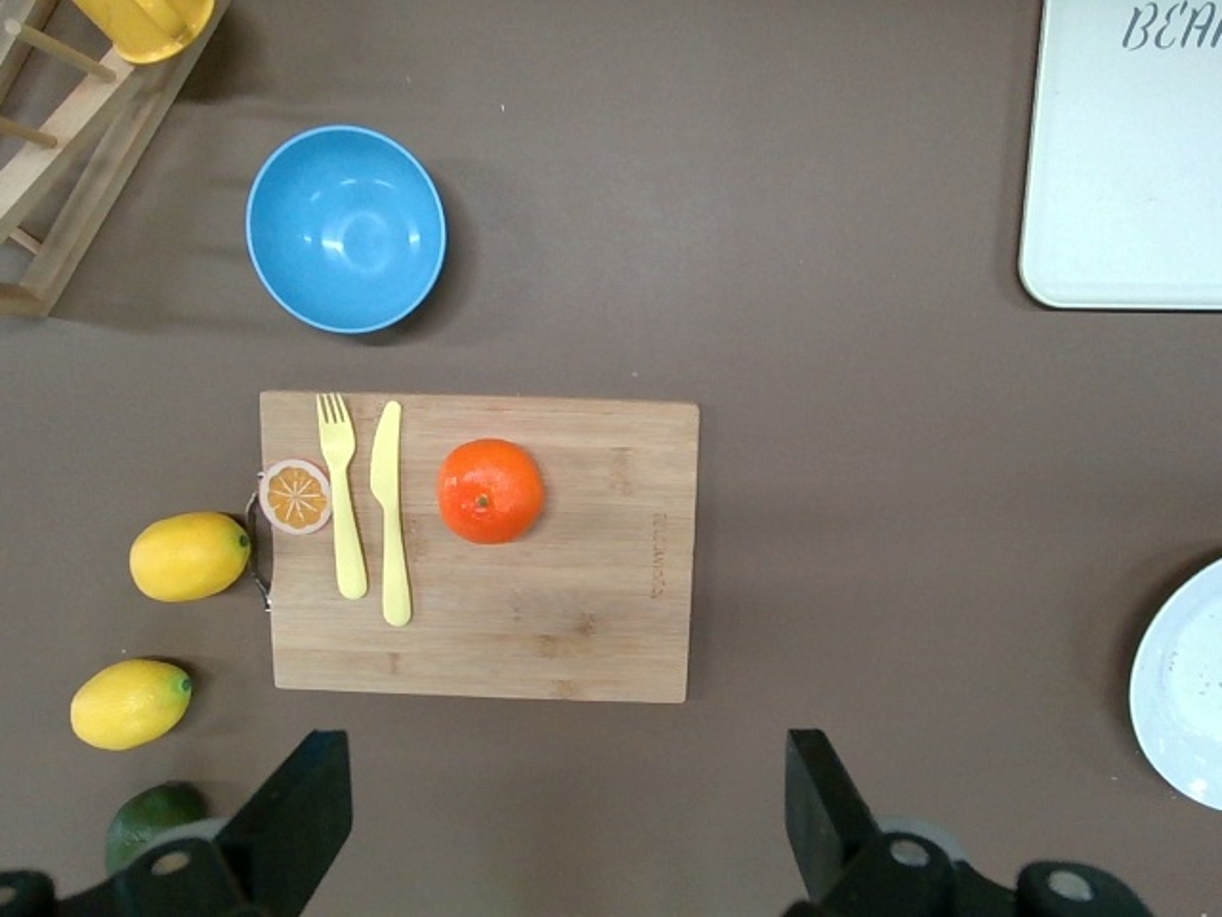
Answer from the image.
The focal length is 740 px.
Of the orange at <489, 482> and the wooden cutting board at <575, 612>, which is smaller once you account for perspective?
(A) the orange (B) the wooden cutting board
A
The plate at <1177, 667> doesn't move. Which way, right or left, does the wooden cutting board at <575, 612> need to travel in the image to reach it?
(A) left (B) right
B
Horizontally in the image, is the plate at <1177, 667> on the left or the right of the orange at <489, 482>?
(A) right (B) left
A
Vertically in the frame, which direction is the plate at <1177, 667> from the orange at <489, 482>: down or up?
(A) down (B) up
A
